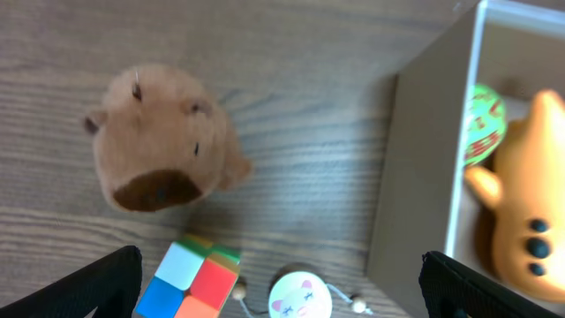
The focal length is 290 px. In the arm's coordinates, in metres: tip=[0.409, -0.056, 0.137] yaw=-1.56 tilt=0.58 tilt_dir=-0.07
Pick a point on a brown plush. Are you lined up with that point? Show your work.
Brown plush: at (169, 157)
Where the gripper would land: (272, 221)
Error right in the picture ~ -0.053 m
Error up in the picture ~ 0.040 m
Picture right, in the arm's axes = (cos(yaw), sin(yaw)) = (cos(-1.56), sin(-1.56)) = (0.011, -1.000)
Picture up, in the arm's axes = (-sin(yaw), cos(yaw)) = (1.000, 0.011)
Move = error right * picture right + error up * picture up = -0.053 * (0.011, -1.000) + 0.040 * (1.000, 0.011) = (0.039, 0.053) m
New position = tip + move = (0.409, -0.056) + (0.039, 0.053) = (0.448, -0.003) m
Distance to move = sqrt(0.039**2 + 0.053**2) = 0.066 m
Lined up (within 0.02 m)? 0.066 >= 0.02, so no
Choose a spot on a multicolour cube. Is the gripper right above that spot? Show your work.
Multicolour cube: at (197, 274)
Where the gripper would land: (272, 221)
Error right in the picture ~ -0.049 m
Error up in the picture ~ -0.030 m
Picture right, in the arm's axes = (cos(yaw), sin(yaw)) = (cos(-1.56), sin(-1.56)) = (0.011, -1.000)
Picture up, in the arm's axes = (-sin(yaw), cos(yaw)) = (1.000, 0.011)
Move = error right * picture right + error up * picture up = -0.049 * (0.011, -1.000) + (-0.030) * (1.000, 0.011) = (-0.031, 0.049) m
New position = tip + move = (0.409, -0.056) + (-0.031, 0.049) = (0.378, -0.007) m
Distance to move = sqrt((-0.031)**2 + 0.049**2) = 0.058 m
Lined up (within 0.02 m)? 0.058 >= 0.02, so no
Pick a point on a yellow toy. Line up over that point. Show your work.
Yellow toy: at (521, 191)
Where the gripper would land: (272, 221)
Error right in the picture ~ 0.184 m
Error up in the picture ~ 0.026 m
Picture right, in the arm's axes = (cos(yaw), sin(yaw)) = (cos(-1.56), sin(-1.56)) = (0.011, -1.000)
Picture up, in the arm's axes = (-sin(yaw), cos(yaw)) = (1.000, 0.011)
Move = error right * picture right + error up * picture up = 0.184 * (0.011, -1.000) + 0.026 * (1.000, 0.011) = (0.028, -0.184) m
New position = tip + move = (0.409, -0.056) + (0.028, -0.184) = (0.437, -0.240) m
Distance to move = sqrt(0.028**2 + (-0.184)**2) = 0.186 m
Lined up before moving (within 0.02 m)? 0.186 >= 0.02, so no
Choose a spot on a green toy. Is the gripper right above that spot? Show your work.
Green toy: at (487, 124)
Where the gripper would land: (272, 221)
Error right in the picture ~ 0.142 m
Error up in the picture ~ 0.069 m
Picture right, in the arm's axes = (cos(yaw), sin(yaw)) = (cos(-1.56), sin(-1.56)) = (0.011, -1.000)
Picture up, in the arm's axes = (-sin(yaw), cos(yaw)) = (1.000, 0.011)
Move = error right * picture right + error up * picture up = 0.142 * (0.011, -1.000) + 0.069 * (1.000, 0.011) = (0.071, -0.141) m
New position = tip + move = (0.409, -0.056) + (0.071, -0.141) = (0.480, -0.197) m
Distance to move = sqrt(0.071**2 + (-0.141)**2) = 0.158 m
Lined up (within 0.02 m)? 0.158 >= 0.02, so no
